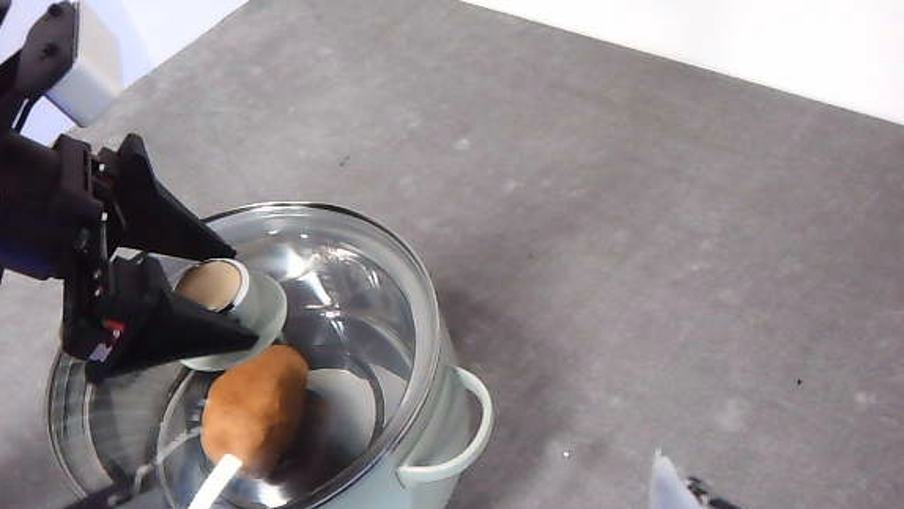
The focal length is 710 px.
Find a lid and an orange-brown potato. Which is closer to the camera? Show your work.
Lid: pixel (370, 312), depth ≈ 48.8 cm
Orange-brown potato: pixel (254, 408), depth ≈ 43.4 cm
Comparison: 43.4 < 48.8
Closer to the camera: orange-brown potato
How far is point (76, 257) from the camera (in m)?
0.319
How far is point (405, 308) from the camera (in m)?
0.429
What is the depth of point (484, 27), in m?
0.809
